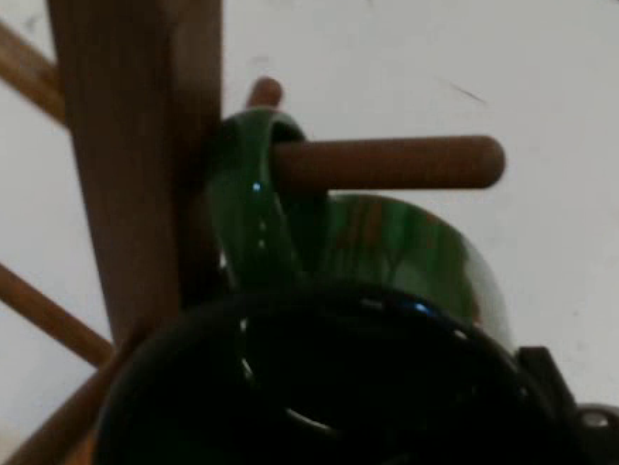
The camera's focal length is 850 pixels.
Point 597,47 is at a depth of 62.2 cm.
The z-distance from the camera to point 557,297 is 49.6 cm.
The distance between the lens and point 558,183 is 54.5 cm.
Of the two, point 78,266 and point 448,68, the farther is point 448,68.
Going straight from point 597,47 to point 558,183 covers 13.8 cm.
